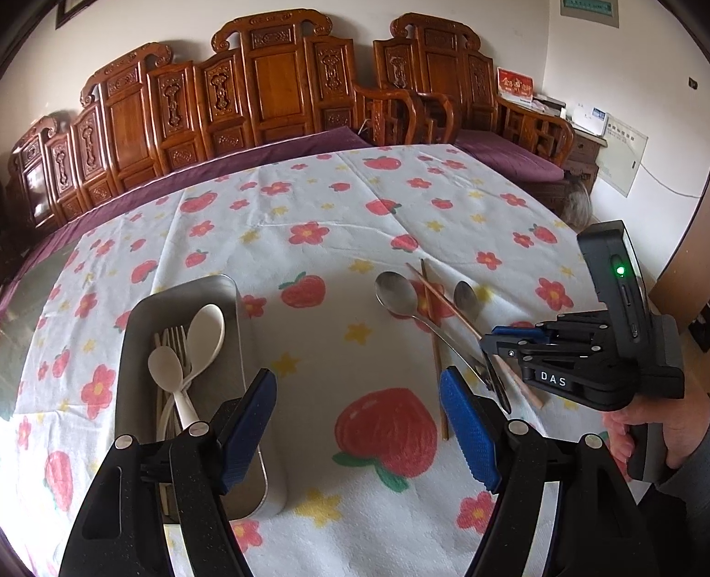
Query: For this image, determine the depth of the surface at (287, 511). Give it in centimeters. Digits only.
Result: 15.2
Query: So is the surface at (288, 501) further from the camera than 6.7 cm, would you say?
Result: Yes
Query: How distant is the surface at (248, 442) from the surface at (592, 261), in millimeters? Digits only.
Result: 182
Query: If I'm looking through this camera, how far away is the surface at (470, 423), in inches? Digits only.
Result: 3.2
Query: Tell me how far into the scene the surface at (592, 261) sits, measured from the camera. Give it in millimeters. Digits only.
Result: 113
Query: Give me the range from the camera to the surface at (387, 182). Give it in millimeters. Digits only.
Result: 483
